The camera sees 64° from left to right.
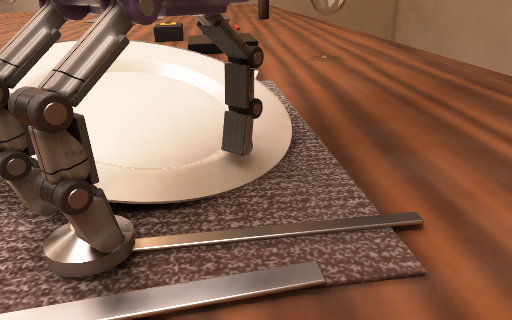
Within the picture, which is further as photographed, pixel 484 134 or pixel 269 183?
pixel 484 134

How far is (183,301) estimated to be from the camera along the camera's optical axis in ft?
0.581

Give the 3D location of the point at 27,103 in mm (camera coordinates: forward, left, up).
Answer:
(148, 82, 20)

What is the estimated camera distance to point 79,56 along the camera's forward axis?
0.520 feet

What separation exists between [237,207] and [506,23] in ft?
10.043

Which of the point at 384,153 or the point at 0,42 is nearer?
the point at 384,153

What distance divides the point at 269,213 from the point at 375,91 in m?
0.325

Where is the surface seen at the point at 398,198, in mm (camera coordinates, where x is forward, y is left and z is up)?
(265, -92, -25)

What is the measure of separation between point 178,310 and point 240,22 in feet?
4.462

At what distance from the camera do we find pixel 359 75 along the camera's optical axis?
600 mm

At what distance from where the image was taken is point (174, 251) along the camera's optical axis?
214 millimetres

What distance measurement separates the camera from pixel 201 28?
0.256 m

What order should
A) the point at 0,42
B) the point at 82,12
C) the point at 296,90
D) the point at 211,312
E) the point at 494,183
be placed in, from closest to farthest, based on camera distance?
the point at 211,312, the point at 82,12, the point at 494,183, the point at 296,90, the point at 0,42

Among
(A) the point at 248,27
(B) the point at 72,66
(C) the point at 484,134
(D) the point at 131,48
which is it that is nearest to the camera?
(B) the point at 72,66

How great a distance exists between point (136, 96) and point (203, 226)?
0.614ft

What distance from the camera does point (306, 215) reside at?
0.798 feet

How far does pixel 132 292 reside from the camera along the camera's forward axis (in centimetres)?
18.1

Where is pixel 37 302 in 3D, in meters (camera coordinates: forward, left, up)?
(0.183, 0.097, -0.064)

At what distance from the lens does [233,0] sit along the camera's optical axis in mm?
212

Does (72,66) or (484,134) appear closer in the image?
(72,66)

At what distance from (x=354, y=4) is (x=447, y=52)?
3.643ft

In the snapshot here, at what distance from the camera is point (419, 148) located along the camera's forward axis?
0.340m

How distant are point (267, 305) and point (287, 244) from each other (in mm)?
43
